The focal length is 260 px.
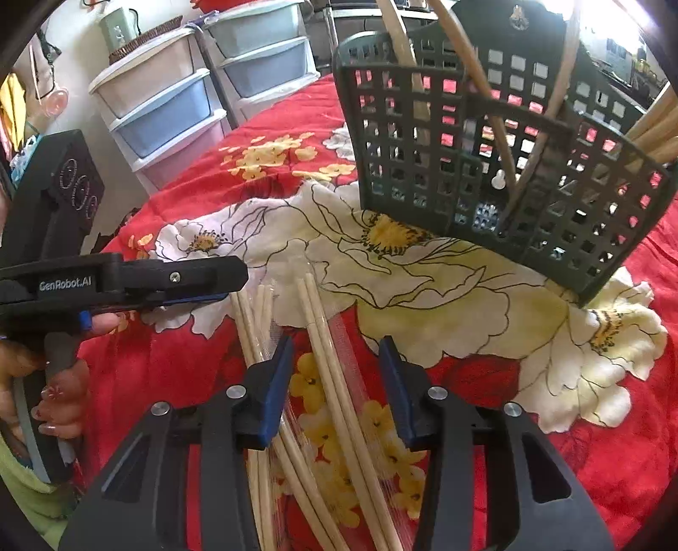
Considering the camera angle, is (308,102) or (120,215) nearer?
(308,102)

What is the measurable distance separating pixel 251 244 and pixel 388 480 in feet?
0.545

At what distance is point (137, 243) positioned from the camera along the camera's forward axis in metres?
0.205

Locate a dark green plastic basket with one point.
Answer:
[487,170]

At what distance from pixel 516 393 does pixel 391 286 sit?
0.087 meters

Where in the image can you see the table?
[615, 445]

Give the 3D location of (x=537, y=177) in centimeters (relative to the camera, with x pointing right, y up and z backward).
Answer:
(9.2, 4.6, -8.6)

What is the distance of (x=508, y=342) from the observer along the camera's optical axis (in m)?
0.105

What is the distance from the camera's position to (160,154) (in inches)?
22.51

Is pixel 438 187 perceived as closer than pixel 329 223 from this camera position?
Yes

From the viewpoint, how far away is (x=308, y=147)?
0.241m

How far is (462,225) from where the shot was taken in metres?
0.135

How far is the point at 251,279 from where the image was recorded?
0.162 metres

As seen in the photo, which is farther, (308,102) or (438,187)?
(308,102)

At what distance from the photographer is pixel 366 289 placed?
0.460 ft

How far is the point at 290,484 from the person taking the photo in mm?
90

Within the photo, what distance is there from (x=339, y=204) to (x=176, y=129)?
0.745 meters

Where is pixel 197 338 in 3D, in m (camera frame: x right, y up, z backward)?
(-0.086, -0.036, -0.142)

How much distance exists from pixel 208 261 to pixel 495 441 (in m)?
0.143
